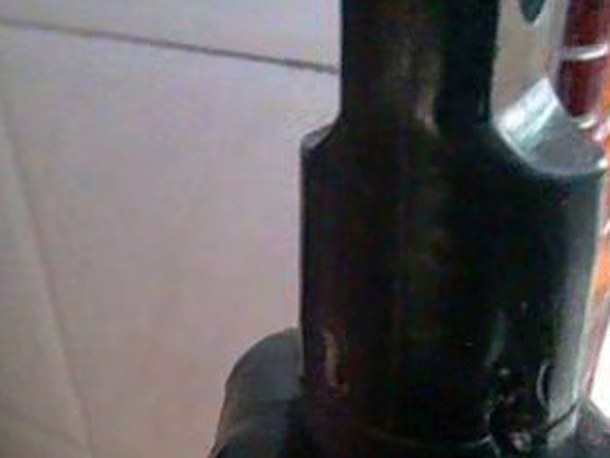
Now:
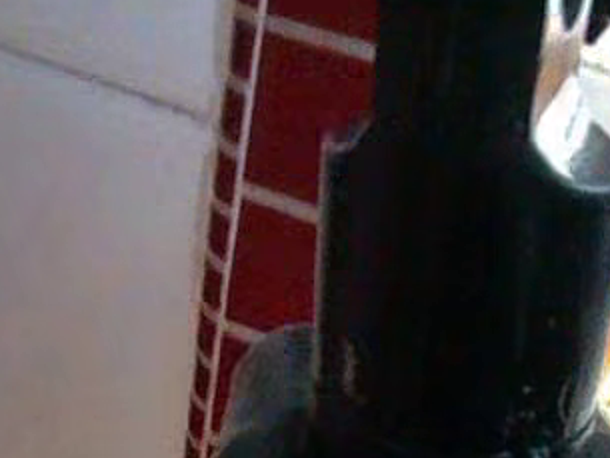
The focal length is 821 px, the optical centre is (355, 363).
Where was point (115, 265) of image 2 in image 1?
[272, 237]
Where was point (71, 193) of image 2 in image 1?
[224, 173]
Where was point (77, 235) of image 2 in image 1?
[234, 213]
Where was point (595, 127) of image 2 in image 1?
on the gripper
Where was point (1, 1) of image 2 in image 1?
out of view
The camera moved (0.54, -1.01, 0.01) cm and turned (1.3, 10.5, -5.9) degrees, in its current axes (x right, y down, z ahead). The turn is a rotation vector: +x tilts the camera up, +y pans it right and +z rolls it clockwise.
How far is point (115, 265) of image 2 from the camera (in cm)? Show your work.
In image 1: (272, 237)
Lens distortion: small
Without the rotation = (272, 237) rotated by (-1.3, -10.5, 5.9) degrees = (129, 236)
Shift in y = 236 - 265 = -29 px
Pixels from centre = 236 - 363 = -127 px
Depth = (focal length * move down - pixels from centre * move ahead) / shift = (821 * (-1.01) - (-127) * 0.01) / (-29) = (-829.21 - (-1.27)) / (-29) = -827.94 / (-29) = 28.5 cm
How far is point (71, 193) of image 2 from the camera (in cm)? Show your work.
In image 1: (224, 173)
Lens distortion: small
Without the rotation = (224, 173) rotated by (-1.3, -10.5, 5.9) degrees = (85, 163)
Shift in y = 163 - 193 = -30 px
Pixels from centre = 163 - 363 = -200 px
Depth = (focal length * move down - pixels from centre * move ahead) / shift = (821 * (-1.01) - (-200) * 0.01) / (-30) = (-829.21 - (-2)) / (-30) = -827.21 / (-30) = 27.6 cm
